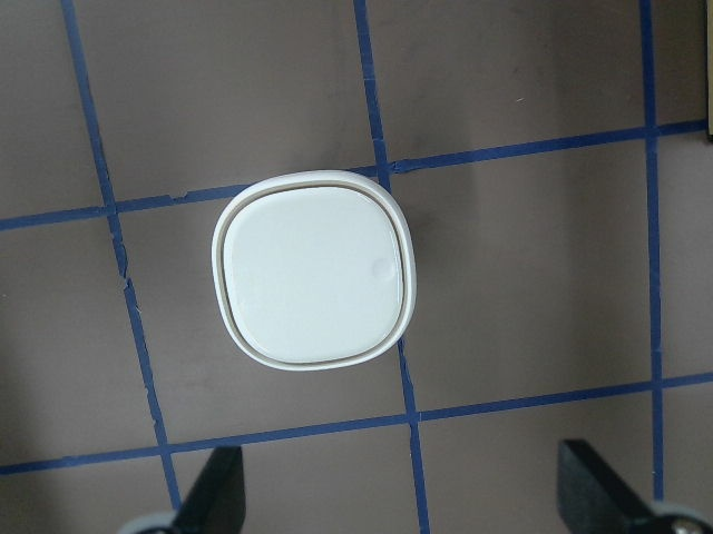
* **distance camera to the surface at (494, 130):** 44cm.
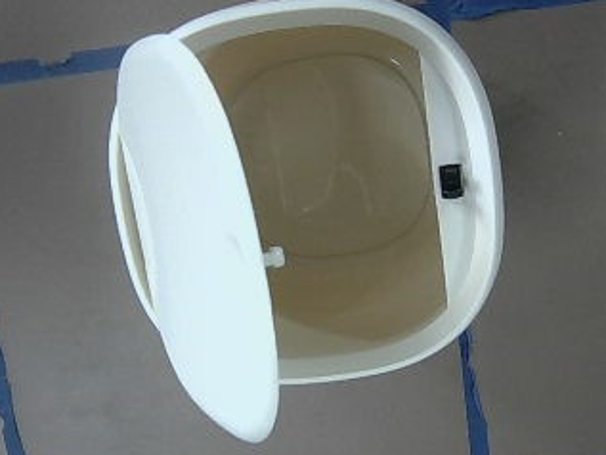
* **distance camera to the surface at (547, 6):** 40cm.
